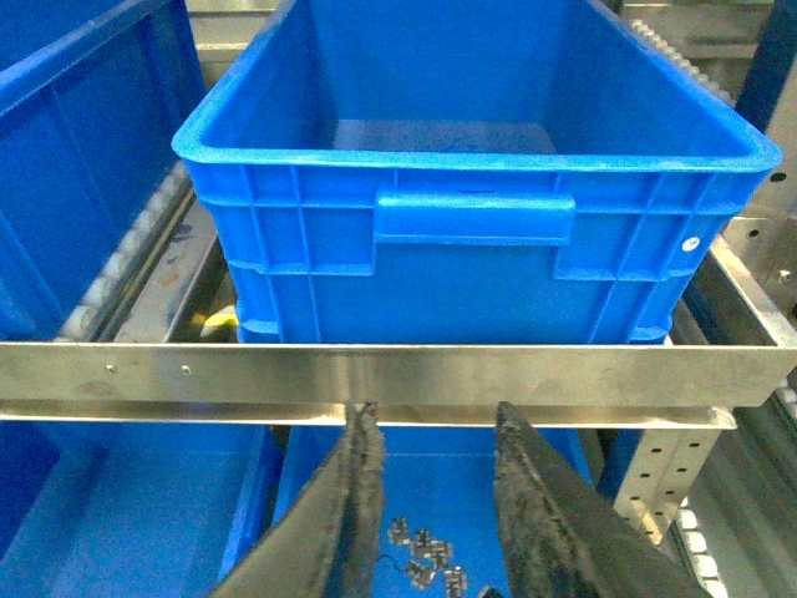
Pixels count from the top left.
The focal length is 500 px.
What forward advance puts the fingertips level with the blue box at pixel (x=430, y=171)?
I'd say 17.9cm.

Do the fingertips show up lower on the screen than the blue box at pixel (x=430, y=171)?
Yes.

